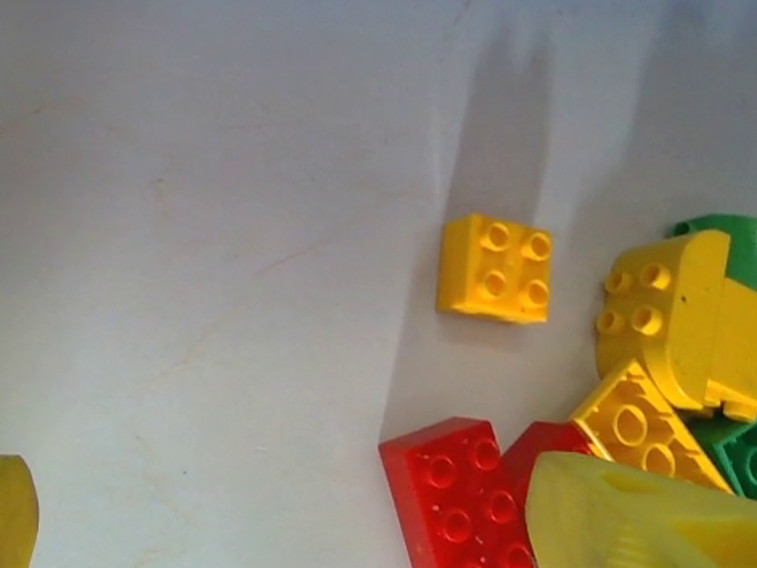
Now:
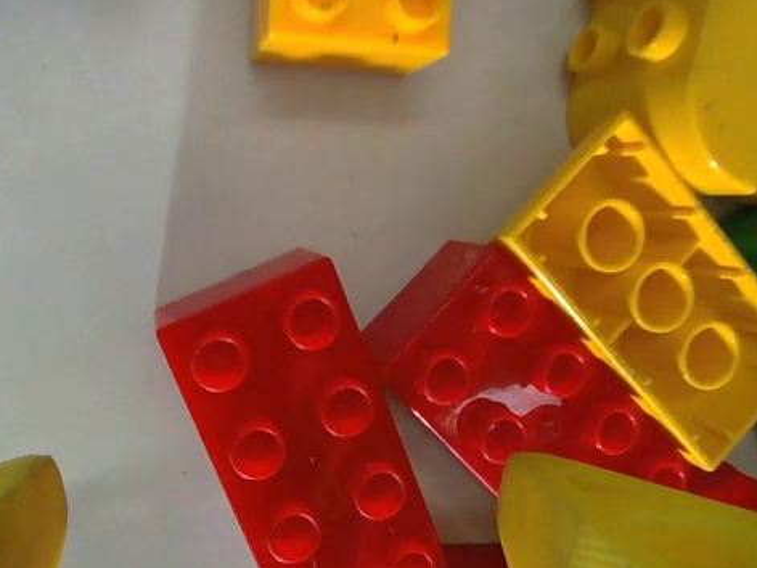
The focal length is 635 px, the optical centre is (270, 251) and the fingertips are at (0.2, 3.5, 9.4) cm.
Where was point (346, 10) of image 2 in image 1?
[504, 296]
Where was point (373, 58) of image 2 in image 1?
[506, 317]
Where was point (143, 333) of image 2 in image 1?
[372, 457]
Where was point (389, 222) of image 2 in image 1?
[504, 406]
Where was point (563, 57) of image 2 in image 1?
[593, 322]
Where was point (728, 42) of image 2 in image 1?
[683, 330]
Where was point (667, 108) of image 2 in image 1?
[655, 359]
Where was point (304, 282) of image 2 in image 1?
[481, 432]
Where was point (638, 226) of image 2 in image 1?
[643, 421]
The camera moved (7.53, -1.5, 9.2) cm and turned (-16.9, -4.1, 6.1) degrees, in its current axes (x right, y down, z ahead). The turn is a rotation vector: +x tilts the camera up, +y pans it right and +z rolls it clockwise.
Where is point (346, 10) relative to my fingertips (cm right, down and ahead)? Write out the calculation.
In image 1: (504, 296)
Lens distortion: small
Without the rotation = (504, 296) rotated by (16.9, 4.1, -6.1) degrees = (559, 75)
Parallax in x = 559 - 346 = 213 px
Pixels from centre = 559 - 270 = 289 px
Depth = (focal length × move right - pixels from centre × move ahead) / parallax = (635 × 7.53 - 289 × 9.2) / 213 = (4781.55 - 2658.8) / 213 = 2122.75 / 213 = 10.0 cm
Right of the camera = (x - centre x) × depth / focal length = (346 - 270) × 10.0 / 635 = 1.2 cm
Down from the camera = (y - centre y) × depth / focal length = (10 - 251) × 10.0 / 635 = -3.8 cm
Offset = (right, down, depth) - fingertips = (1.2, -3.8, 10.0) - (0.2, 3.5, 9.4) = (1.0, -7.3, 0.6) cm
Between the fingers? no
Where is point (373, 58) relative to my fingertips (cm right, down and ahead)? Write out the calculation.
In image 1: (506, 317)
Lens distortion: small
Without the rotation = (506, 317) rotated by (16.9, 4.1, -6.1) degrees = (560, 98)
Parallax in x = 560 - 373 = 187 px
Pixels from centre = 560 - 270 = 290 px
Depth = (focal length × move right - pixels from centre × move ahead) / parallax = (635 × 7.53 - 290 × 9.2) / 187 = (4781.55 - 2668) / 187 = 2113.55 / 187 = 11.3 cm
Right of the camera = (x - centre x) × depth / focal length = (373 - 270) × 11.3 / 635 = 1.8 cm
Down from the camera = (y - centre y) × depth / focal length = (58 - 251) × 11.3 / 635 = -3.4 cm
Offset = (right, down, depth) - fingertips = (1.8, -3.4, 11.3) - (0.2, 3.5, 9.4) = (1.6, -6.9, 1.9) cm
Between the fingers? no
